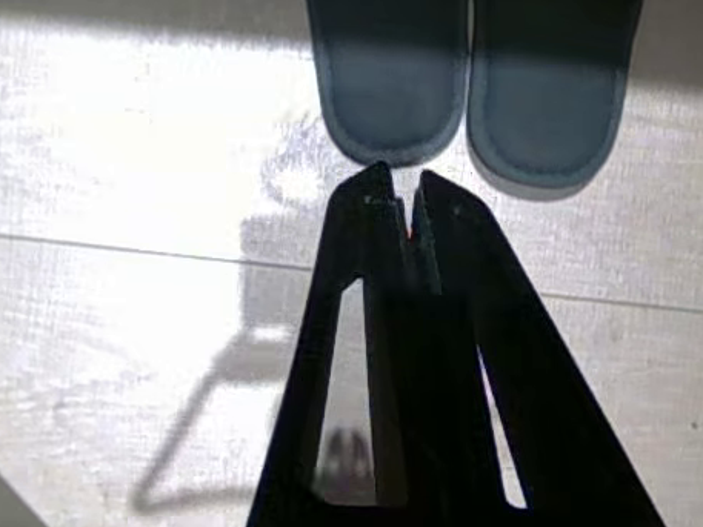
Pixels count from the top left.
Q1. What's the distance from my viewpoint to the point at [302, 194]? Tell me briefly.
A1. Depth: 55.0 centimeters.

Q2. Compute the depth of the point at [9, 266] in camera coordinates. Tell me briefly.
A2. 54.8 centimeters from the camera.

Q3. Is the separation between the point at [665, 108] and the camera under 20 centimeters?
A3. No

